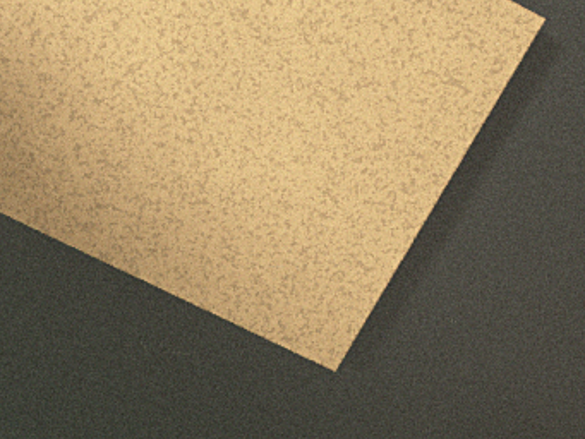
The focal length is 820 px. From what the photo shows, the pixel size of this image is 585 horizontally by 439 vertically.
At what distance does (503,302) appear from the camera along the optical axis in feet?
1.401

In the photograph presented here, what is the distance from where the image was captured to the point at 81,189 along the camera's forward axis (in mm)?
348

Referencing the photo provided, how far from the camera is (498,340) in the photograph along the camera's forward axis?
1.423 feet

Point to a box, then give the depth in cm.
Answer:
(179,59), 33.2 cm

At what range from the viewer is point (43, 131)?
0.340 metres

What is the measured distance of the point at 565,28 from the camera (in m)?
0.383

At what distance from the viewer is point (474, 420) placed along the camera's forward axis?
448 mm

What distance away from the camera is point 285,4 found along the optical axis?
0.326 metres

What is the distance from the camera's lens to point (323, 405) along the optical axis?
1.455 ft
